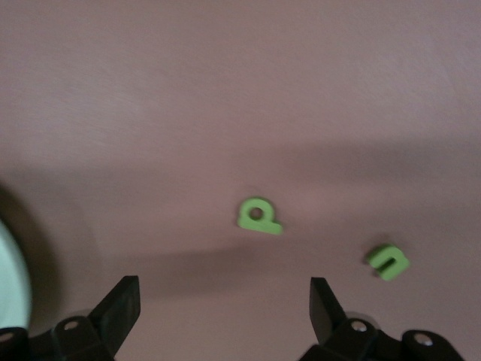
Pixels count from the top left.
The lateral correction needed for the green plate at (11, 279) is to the left.
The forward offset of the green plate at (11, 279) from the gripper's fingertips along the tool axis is 3.5 cm.
